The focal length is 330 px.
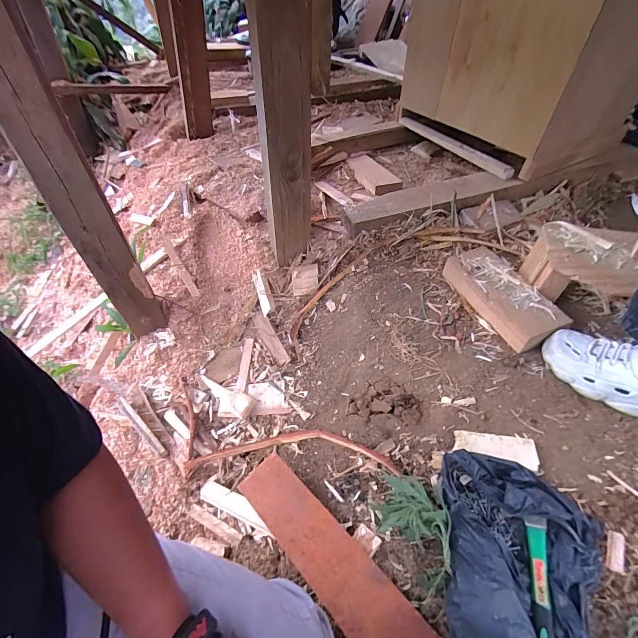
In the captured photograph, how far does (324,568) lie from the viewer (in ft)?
1.746

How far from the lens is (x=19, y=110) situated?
512 mm

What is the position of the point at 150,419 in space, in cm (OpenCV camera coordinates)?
(-42.5, 25.1, 83.7)

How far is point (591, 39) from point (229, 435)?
1262mm

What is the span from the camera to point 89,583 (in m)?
0.344

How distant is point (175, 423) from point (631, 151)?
160.3cm

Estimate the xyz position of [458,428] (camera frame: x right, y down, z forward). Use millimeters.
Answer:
(266, 210, 650)

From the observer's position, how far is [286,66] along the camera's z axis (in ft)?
1.978

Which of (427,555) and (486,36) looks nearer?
(427,555)

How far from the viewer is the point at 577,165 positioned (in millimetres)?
1064

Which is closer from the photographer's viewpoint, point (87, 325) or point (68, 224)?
point (68, 224)

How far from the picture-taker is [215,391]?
0.834 m

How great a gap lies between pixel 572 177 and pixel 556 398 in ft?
2.653

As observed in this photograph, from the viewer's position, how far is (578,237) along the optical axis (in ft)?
2.362

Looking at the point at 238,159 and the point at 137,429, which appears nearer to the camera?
the point at 137,429

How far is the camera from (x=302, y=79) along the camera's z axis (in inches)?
25.14

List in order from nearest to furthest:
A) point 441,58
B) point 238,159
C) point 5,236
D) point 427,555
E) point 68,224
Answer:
point 427,555, point 68,224, point 441,58, point 238,159, point 5,236

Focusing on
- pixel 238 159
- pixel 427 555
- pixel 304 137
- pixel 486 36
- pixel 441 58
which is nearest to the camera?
pixel 427 555

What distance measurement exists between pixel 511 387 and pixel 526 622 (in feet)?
1.184

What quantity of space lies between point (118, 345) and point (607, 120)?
1.647 meters

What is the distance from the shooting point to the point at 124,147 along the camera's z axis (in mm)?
1913

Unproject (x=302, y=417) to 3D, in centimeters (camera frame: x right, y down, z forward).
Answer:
(-3.9, 22.3, 76.3)

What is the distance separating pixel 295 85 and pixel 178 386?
0.729 metres
